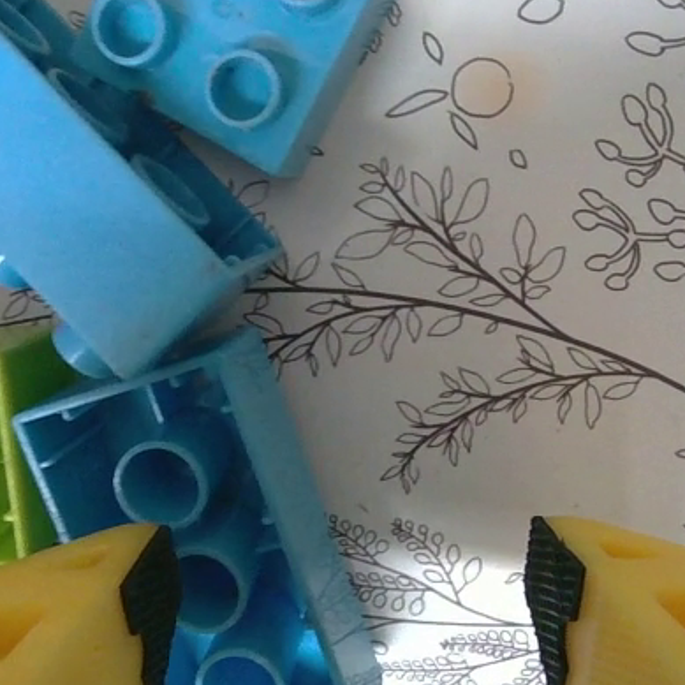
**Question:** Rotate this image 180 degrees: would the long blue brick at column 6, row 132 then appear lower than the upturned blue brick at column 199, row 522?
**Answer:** yes

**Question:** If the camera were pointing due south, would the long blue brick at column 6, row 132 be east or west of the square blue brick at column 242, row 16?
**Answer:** east

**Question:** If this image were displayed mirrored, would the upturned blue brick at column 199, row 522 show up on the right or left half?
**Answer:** right

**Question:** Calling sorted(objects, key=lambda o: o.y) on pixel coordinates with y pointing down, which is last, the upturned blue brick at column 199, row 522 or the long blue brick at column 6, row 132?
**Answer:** the upturned blue brick

